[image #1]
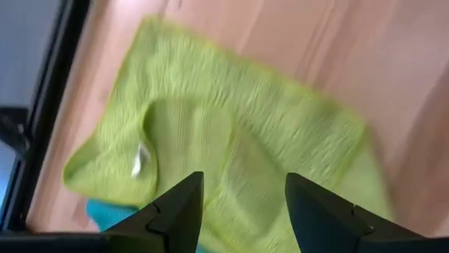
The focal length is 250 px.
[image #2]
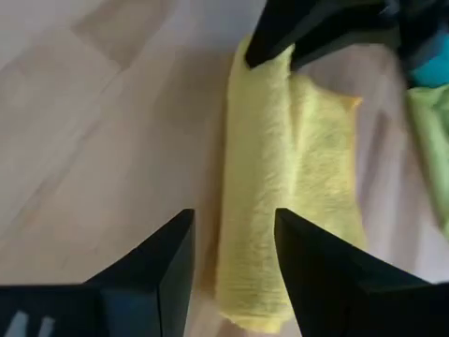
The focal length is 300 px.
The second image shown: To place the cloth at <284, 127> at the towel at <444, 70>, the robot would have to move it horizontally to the right in the image.
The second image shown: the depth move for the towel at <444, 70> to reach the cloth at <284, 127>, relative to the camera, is closer
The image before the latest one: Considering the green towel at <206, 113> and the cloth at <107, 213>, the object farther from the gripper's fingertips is the cloth.
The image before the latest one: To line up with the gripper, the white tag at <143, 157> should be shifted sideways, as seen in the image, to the right.
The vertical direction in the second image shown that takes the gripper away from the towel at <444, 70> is down.
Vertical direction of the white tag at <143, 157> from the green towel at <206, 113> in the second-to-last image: down
